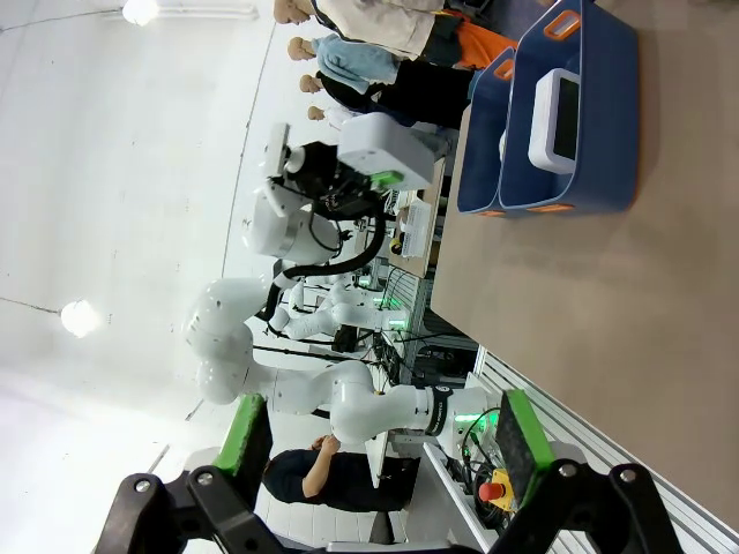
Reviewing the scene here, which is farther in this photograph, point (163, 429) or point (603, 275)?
point (163, 429)

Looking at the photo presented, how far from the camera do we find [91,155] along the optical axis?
3.645m

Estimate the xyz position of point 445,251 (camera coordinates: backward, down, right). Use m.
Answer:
(-1.160, -0.097, 0.210)

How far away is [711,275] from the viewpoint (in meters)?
0.275

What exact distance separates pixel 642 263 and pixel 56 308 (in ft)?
16.577

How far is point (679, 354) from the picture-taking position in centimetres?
30.2

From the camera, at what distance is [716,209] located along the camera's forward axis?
274 millimetres

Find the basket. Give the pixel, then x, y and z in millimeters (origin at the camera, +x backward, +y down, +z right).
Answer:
(607,104), at (-372, -197, 258)

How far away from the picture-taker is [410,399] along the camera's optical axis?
1005 mm

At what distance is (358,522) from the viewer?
8.680 feet

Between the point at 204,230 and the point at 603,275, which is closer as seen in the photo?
the point at 603,275

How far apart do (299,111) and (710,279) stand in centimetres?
436.1

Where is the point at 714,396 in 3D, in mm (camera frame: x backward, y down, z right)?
(-249, 91, 282)

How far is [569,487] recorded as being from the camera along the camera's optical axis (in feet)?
0.272

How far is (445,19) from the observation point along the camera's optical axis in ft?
5.731

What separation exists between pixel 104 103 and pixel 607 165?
4897 millimetres

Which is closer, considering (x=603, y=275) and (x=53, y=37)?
(x=603, y=275)

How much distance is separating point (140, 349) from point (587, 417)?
4.505 meters
